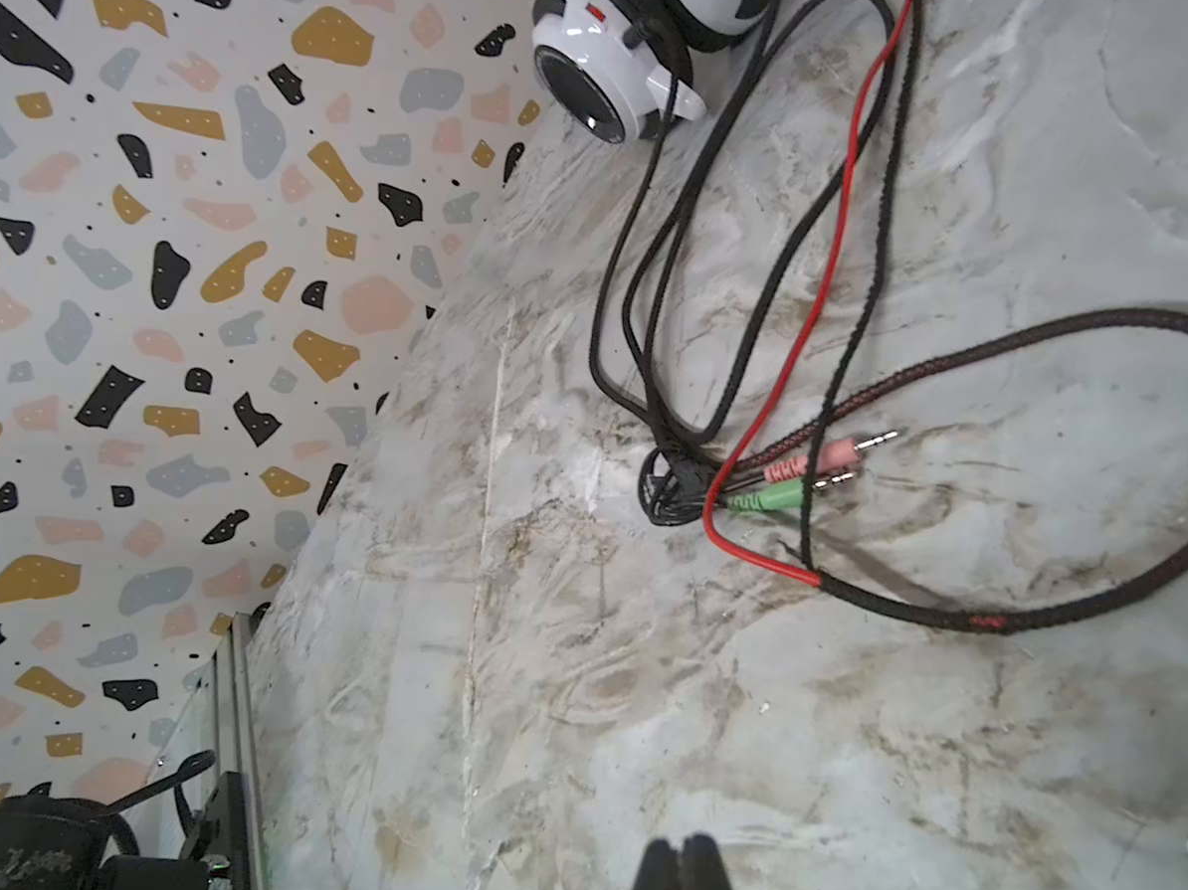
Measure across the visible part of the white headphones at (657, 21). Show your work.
True span ≈ 12.5 cm
Edge pixels: (532, 21), (757, 21)
Apparent span = 757 - 532 = 225 px
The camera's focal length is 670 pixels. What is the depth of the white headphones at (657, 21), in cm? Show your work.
Depth = focal length * true span / apparent span = 670 * 12.5 / 225 = 37.2 cm
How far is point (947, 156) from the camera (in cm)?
25.1
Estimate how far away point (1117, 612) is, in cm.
15.6
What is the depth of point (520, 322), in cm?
46.5
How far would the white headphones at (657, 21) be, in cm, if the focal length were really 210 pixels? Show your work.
Depth = focal length * true span / apparent span = 210 * 12.5 / 225 = 11.7 cm
